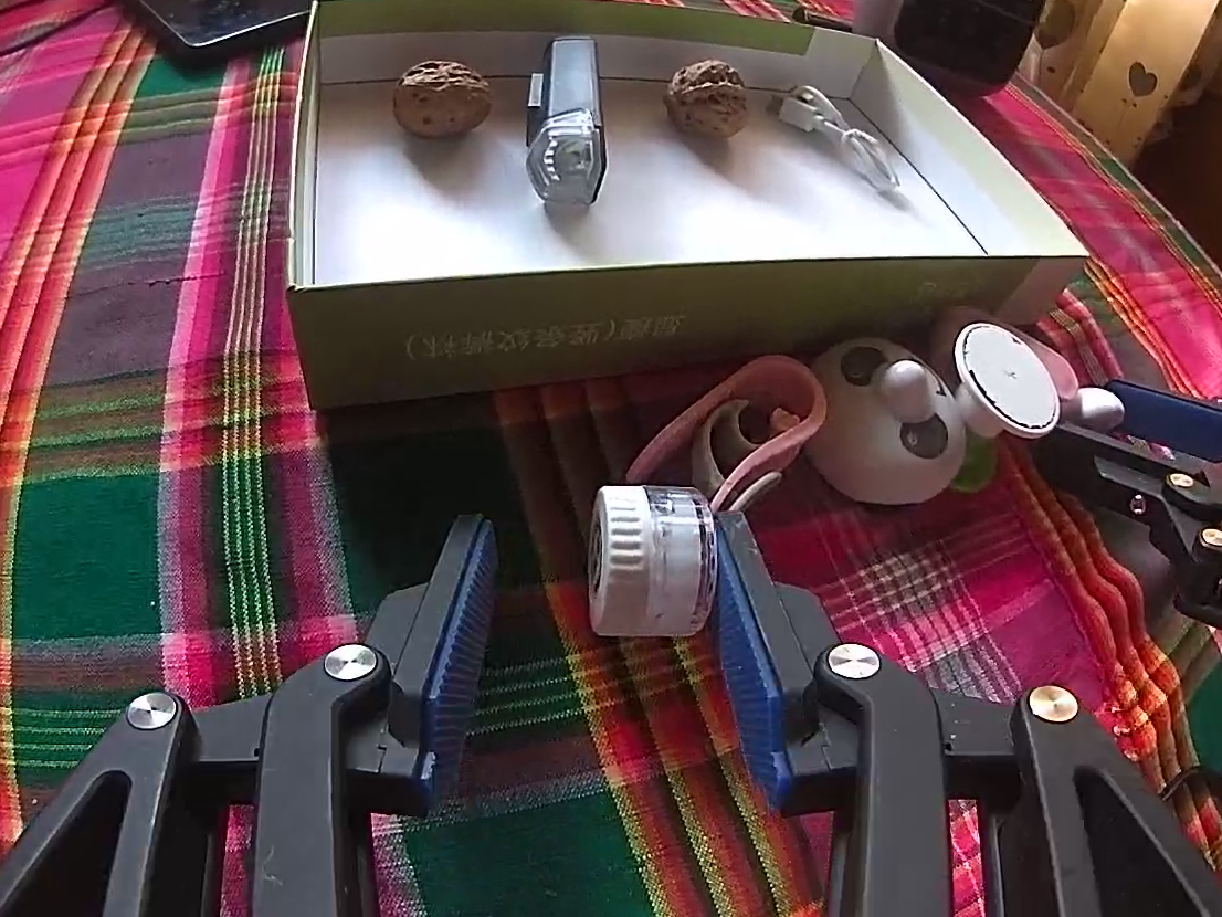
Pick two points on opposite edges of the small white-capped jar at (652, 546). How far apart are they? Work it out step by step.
Physical span: about 2.7 cm
Edges: (652, 486), (652, 638)
Apparent span = 638 - 486 = 152 px
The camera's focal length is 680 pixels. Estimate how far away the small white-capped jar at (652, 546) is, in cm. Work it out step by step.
Depth = focal length * physical span / apparent span = 680 * 2.7 / 152 = 12.1 cm
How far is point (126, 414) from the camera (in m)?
0.128
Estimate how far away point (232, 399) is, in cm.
13.7
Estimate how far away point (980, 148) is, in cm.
23.0
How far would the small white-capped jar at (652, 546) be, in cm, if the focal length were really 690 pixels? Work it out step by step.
Depth = focal length * physical span / apparent span = 690 * 2.7 / 152 = 12.3 cm
